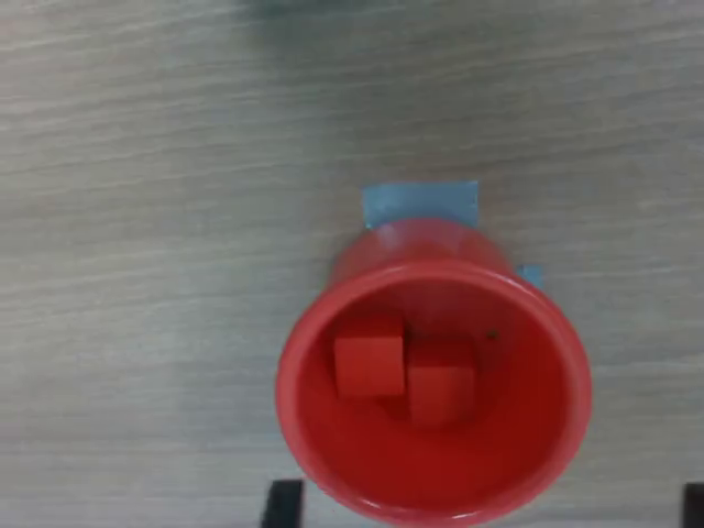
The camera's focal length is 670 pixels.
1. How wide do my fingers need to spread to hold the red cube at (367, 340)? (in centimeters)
2.5 cm
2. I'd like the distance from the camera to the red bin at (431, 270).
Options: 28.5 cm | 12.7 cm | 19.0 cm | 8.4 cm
19.0 cm
